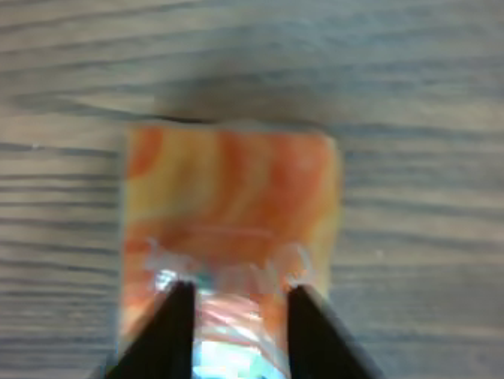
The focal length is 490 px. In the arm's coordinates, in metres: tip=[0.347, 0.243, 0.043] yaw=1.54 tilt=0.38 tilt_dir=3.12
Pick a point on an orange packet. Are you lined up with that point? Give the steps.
Orange packet: at (231, 189)
Spot straight below the gripper: (245, 275)
Gap right in the picture ≈ -0.004 m
Gap up in the picture ≈ 0.020 m
Picture right, in the arm's axes = (cos(yaw), sin(yaw)) = (cos(1.54), sin(1.54)) = (0.031, 1.000)
Picture up, in the arm's axes = (-sin(yaw), cos(yaw)) = (-1.000, 0.031)
Move = gap right × picture right + gap up × picture up = -0.004 × (0.031, 1.000) + 0.020 × (-1.000, 0.031) = (-0.020, -0.003) m
Target = tip + move = (0.347, 0.243) + (-0.020, -0.003) = (0.327, 0.240) m
Length of the move = √((-0.020)² + (-0.003)²) = 0.02022 m
Lined up (within 0.02 m)? 0.02022 ≥ 0.02, so no
